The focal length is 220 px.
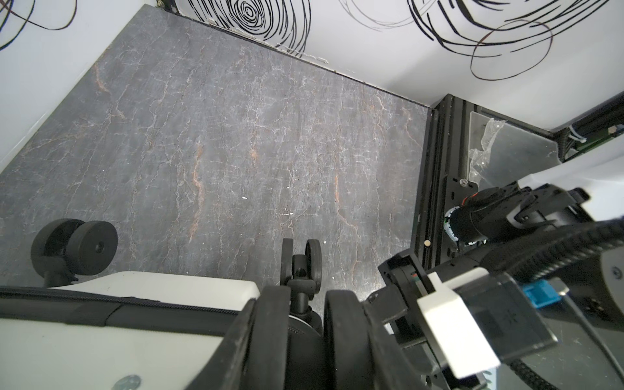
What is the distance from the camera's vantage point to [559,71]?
1.431 ft

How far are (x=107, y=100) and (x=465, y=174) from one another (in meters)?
0.74

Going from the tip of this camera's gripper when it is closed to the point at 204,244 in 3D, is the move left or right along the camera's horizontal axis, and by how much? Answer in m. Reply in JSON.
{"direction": "left", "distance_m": 0.178}

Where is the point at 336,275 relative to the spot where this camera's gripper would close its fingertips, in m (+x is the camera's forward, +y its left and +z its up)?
(0.285, -0.046, -0.080)

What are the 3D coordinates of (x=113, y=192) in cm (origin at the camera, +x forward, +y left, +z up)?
(37.2, 33.7, 0.5)

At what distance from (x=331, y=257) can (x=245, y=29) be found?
541mm

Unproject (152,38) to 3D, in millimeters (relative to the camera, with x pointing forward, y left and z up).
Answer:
(480, 348, 325)

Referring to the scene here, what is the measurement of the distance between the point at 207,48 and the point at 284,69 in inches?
7.03

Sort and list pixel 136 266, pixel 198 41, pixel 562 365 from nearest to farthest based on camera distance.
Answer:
pixel 136 266
pixel 562 365
pixel 198 41

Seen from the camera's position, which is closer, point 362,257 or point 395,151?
point 362,257

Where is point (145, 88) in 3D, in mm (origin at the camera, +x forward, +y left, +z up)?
(440, 333, 203)

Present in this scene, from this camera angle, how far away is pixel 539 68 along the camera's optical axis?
1.441 feet

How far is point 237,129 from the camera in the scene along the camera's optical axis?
0.44 meters

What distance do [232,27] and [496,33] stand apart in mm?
560

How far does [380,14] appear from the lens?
17.13 inches

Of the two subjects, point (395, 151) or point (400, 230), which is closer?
point (400, 230)

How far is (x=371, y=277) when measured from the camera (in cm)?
38.8

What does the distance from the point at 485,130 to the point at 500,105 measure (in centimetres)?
7.7

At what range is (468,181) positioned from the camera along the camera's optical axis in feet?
1.50

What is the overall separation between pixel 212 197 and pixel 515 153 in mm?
677

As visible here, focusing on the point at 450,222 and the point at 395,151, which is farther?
the point at 395,151

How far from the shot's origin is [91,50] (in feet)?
1.37

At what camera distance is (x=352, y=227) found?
0.41 m

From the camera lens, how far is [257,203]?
0.40 meters

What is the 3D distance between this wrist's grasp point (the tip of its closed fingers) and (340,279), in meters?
0.30

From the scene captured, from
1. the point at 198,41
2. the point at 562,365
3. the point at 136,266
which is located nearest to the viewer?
the point at 136,266

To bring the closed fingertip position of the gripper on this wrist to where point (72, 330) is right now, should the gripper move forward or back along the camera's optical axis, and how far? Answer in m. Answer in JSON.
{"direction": "forward", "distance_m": 0.035}
